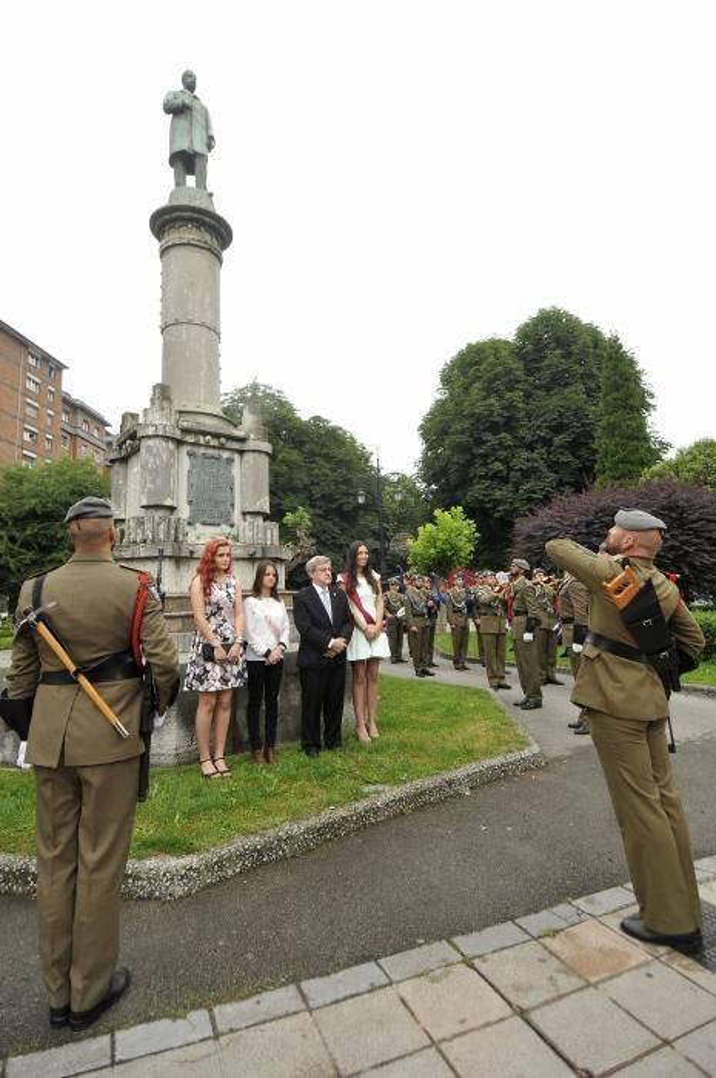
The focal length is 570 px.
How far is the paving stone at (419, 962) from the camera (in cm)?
275.7
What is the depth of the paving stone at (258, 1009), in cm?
245.9
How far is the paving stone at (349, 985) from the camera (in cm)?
259.6
